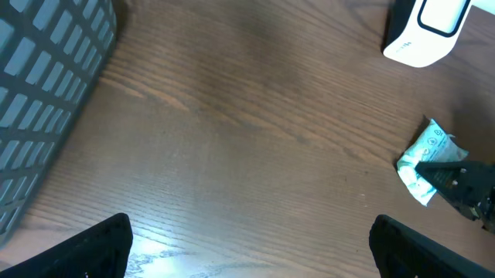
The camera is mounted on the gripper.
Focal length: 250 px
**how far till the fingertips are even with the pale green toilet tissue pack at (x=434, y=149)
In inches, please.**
The pale green toilet tissue pack at (x=434, y=149) is 11.2 in ahead.

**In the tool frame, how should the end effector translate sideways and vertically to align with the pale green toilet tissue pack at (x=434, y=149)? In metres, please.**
The alignment correction needed for the pale green toilet tissue pack at (x=434, y=149) in gripper coordinates is 0.300 m to the right and 0.119 m down.

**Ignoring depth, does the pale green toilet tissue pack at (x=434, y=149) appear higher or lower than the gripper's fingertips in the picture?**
In the picture, the pale green toilet tissue pack at (x=434, y=149) appears higher than the gripper's fingertips.

